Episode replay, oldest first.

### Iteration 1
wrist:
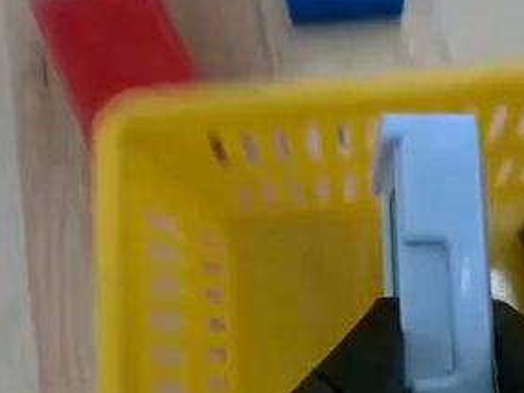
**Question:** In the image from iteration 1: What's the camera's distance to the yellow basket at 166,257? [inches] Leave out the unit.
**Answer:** 5.3


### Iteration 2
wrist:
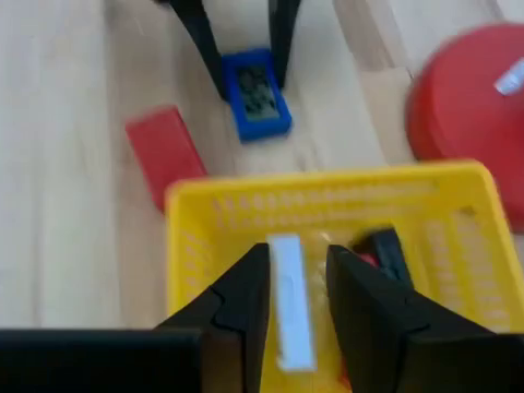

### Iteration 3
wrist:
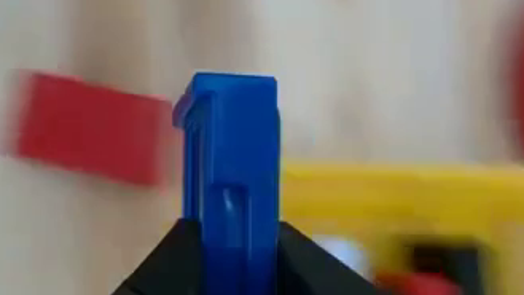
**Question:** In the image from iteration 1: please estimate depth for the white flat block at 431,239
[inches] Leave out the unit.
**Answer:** 3.4

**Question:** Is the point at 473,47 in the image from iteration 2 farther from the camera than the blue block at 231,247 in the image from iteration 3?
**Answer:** Yep.


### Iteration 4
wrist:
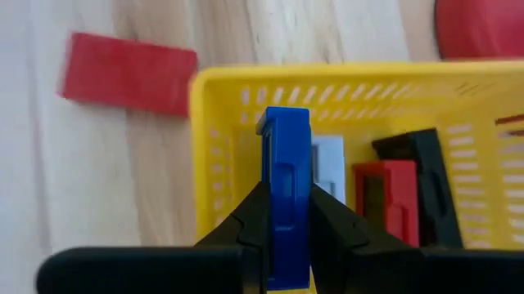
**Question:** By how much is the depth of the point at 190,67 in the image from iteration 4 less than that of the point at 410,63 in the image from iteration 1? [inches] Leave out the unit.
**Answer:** 1.8

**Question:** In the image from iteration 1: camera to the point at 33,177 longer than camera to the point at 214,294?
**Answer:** Yep.


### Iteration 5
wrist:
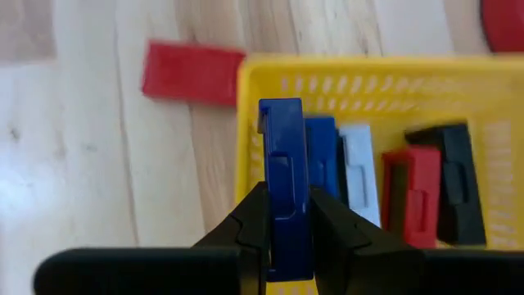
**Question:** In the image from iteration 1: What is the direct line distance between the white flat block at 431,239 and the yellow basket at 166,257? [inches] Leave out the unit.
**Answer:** 2.6

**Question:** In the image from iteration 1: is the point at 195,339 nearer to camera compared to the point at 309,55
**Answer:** Yep.

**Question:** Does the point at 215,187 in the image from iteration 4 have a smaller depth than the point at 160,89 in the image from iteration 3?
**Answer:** Yep.

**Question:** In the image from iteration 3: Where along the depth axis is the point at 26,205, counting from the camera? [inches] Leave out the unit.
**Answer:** 7.7

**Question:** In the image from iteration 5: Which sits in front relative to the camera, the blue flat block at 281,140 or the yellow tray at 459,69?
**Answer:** blue flat block

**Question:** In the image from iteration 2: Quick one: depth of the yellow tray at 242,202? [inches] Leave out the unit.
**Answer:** 7.0

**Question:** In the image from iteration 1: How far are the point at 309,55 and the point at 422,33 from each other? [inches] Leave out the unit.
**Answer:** 1.4

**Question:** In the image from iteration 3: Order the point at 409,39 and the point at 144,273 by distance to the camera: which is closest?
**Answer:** point at 144,273

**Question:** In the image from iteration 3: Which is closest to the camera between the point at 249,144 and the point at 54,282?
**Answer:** point at 249,144

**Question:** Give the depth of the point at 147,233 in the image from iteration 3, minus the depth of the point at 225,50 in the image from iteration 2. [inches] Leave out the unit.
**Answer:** -2.1

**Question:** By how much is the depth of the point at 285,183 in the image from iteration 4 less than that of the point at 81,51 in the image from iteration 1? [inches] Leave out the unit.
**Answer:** 3.5

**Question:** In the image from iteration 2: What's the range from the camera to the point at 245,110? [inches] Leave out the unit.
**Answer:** 9.1

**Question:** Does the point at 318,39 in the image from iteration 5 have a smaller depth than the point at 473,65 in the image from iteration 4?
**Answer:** Nope.

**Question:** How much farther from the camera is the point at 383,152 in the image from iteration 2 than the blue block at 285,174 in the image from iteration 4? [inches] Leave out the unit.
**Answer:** 5.6

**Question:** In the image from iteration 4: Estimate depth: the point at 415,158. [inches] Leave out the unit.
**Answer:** 4.9

